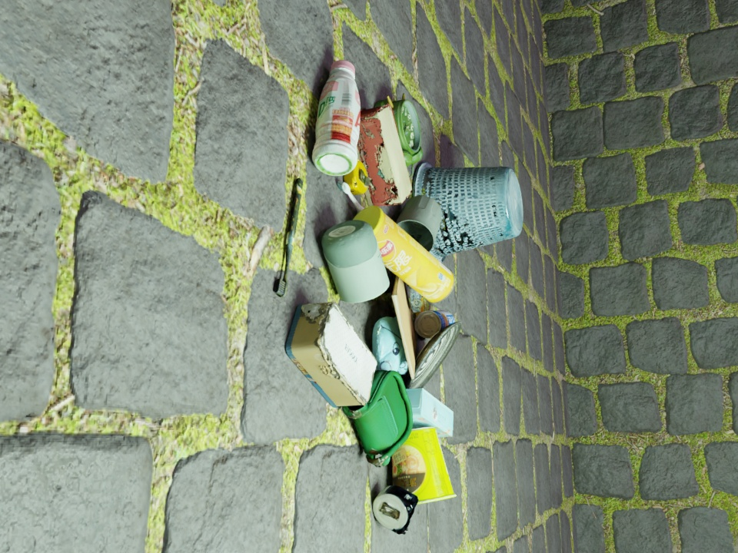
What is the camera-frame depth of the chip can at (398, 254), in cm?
120.4
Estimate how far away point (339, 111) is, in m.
1.06
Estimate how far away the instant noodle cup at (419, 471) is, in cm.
121.4
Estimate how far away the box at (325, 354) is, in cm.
101.2
